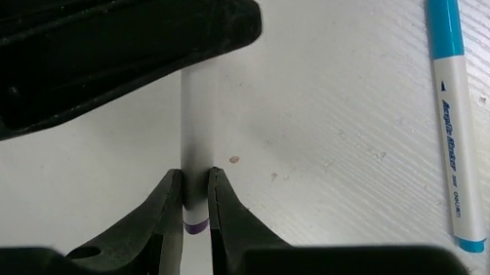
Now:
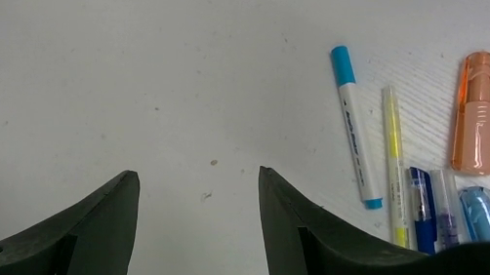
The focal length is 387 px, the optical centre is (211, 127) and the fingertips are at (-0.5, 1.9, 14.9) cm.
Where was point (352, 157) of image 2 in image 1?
[445, 171]
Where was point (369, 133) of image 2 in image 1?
[477, 135]
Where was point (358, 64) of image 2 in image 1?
[472, 20]
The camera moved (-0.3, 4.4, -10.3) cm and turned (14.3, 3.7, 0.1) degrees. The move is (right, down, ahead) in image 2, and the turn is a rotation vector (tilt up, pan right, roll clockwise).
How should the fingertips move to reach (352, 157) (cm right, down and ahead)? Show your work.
Same point in image 1: (445, 171)
Lens distortion: small
Corrected for the turn = (445, 171) rotated by (-14.3, -3.7, -0.1) degrees = (425, 270)
Disparity in y = 270 - 157 = 113 px
Pixels from centre = 270 - 127 = 143 px
Depth = (focal length * move down - pixels from centre * move ahead) / disparity = (387 * 4.4 - 143 * (-10.3)) / 113 = (1702.8 - (-1472.9)) / 113 = 3175.7 / 113 = 28.1 cm
Right of the camera = (x - centre x) * depth / focal length = (352 - 211) * 28.1 / 387 = 10.2 cm
Down from the camera = (y - centre y) * depth / focal length = (157 - 127) * 28.1 / 387 = 2.2 cm
Offset = (right, down, depth) - fingertips = (10.2, 2.2, 28.1) - (-0.5, 1.9, 14.9) = (10.7, 0.3, 13.2) cm
Is that point where the fingertips would close? no
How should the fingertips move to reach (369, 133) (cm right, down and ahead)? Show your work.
Same point in image 1: (477, 135)
Lens distortion: small
Corrected for the turn = (477, 135) rotated by (-14.3, -3.7, -0.1) degrees = (450, 231)
Disparity in y = 231 - 133 = 98 px
Pixels from centre = 231 - 127 = 104 px
Depth = (focal length * move down - pixels from centre * move ahead) / disparity = (387 * 4.4 - 104 * (-10.3)) / 98 = (1702.8 - (-1071.2)) / 98 = 2774 / 98 = 28.3 cm
Right of the camera = (x - centre x) * depth / focal length = (369 - 211) * 28.3 / 387 = 11.6 cm
Down from the camera = (y - centre y) * depth / focal length = (133 - 127) * 28.3 / 387 = 0.4 cm
Offset = (right, down, depth) - fingertips = (11.6, 0.4, 28.3) - (-0.5, 1.9, 14.9) = (12.1, -1.5, 13.4) cm
Is that point where the fingertips would close? no
